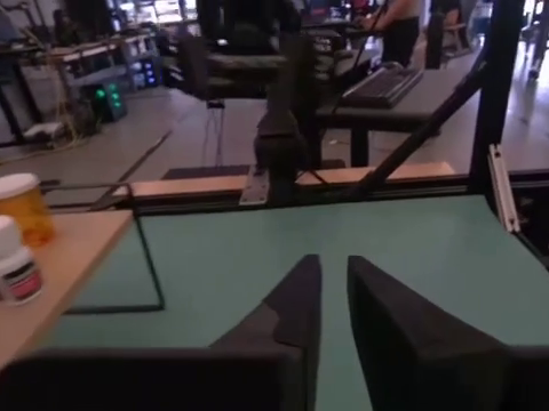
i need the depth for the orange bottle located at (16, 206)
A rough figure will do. I'd estimate 37 centimetres.
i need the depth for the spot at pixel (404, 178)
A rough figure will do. I'd estimate 73 centimetres.
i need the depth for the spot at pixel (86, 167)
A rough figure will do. I'd estimate 316 centimetres.
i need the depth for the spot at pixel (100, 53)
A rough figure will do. I'd estimate 440 centimetres.
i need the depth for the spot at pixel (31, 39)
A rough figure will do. I'd estimate 381 centimetres.
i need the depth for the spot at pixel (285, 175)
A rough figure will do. I'd estimate 70 centimetres.
